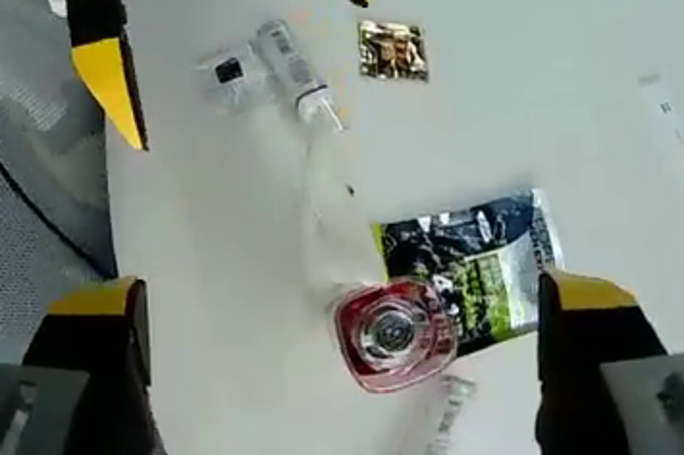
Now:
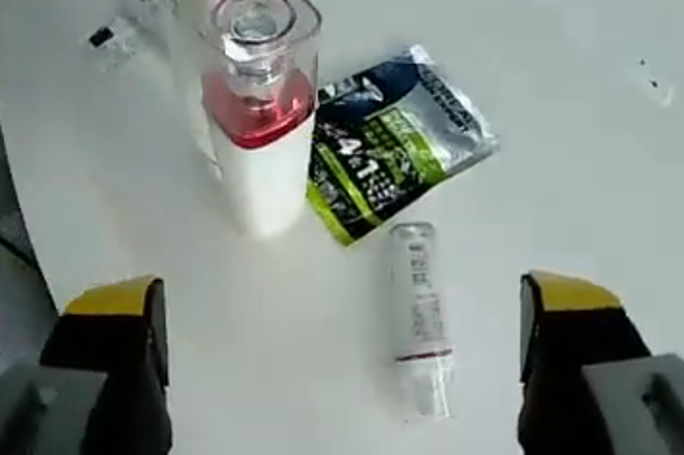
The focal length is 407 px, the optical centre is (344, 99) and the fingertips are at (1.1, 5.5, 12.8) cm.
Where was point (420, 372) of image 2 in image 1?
out of view
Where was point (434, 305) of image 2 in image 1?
[444, 448]
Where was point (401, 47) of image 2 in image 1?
[527, 185]
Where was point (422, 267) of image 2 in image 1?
[451, 418]
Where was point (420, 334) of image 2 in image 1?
out of view
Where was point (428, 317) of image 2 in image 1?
out of view
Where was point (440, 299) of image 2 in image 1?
[451, 445]
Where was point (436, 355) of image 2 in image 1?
out of view
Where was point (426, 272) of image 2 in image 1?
[452, 423]
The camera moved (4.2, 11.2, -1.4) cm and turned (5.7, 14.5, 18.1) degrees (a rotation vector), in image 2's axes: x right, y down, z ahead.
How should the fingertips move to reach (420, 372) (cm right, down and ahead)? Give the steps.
Same point in image 1: out of view, so can't triangulate
Depth ≈ 17.7 cm
Right of the camera ≈ 4.0 cm
Down from the camera ≈ 14.4 cm
Offset = (right, down, depth) − fingertips = (4.0, 14.4, 17.7) − (1.1, 5.5, 12.8) = (2.9, 8.9, 4.9) cm
Would the fingertips close on that exact spot? no
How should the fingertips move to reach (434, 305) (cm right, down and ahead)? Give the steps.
Same point in image 1: (444, 448)
Lens distortion: too large to triangulate
Depth ≈ 19.8 cm
Right of the camera ≈ 4.9 cm
Down from the camera ≈ 11.2 cm
Offset = (right, down, depth) − fingertips = (4.9, 11.2, 19.8) − (1.1, 5.5, 12.8) = (3.8, 5.7, 7.0) cm
Would the fingertips close on that exact spot? no
